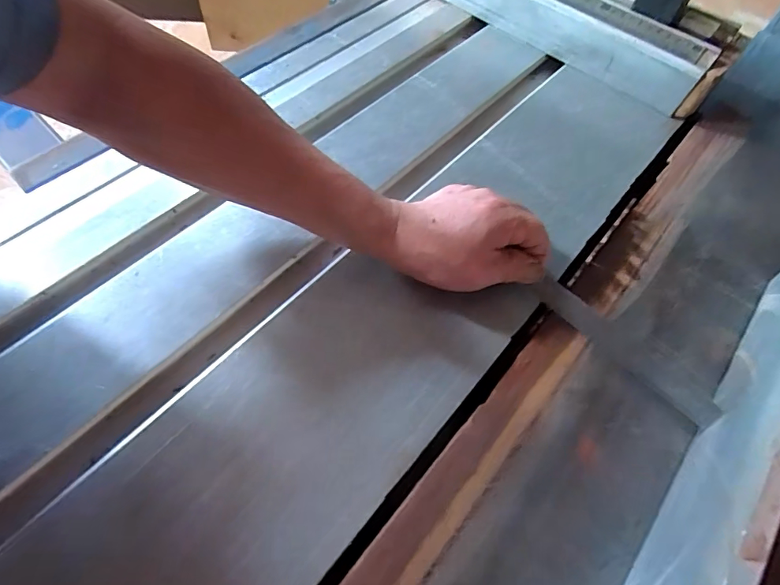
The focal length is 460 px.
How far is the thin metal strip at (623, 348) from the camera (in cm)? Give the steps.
Endpoints: (538, 280), (717, 418)
Actual span ≈ 16.6 cm
Apparent span = sqrt((717 - 538)^2 + (418 - 280)^2) = 226 px
Depth = focal length * actual span / apparent span = 460 * 16.6 / 226 = 33.8 cm
